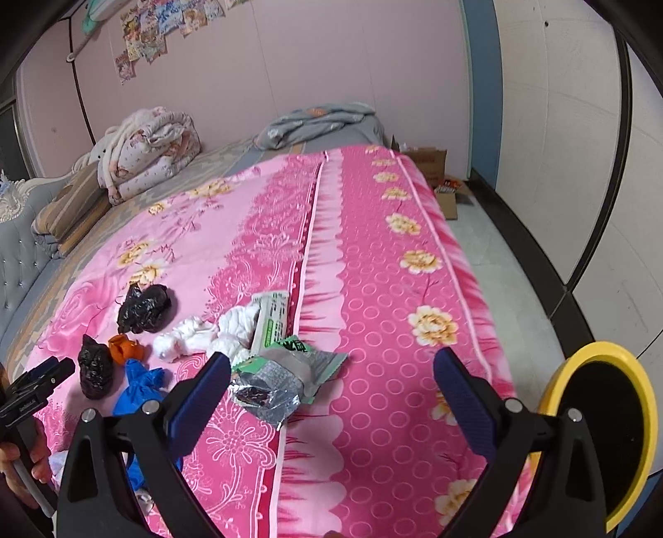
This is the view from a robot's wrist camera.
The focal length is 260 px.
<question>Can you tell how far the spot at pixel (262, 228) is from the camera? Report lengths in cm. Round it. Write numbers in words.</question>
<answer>Forty centimetres.</answer>
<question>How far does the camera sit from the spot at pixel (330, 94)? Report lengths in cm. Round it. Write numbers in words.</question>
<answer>One hundred twenty-two centimetres.</answer>
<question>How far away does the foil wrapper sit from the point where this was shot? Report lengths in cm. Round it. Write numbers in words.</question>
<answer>Sixteen centimetres.</answer>
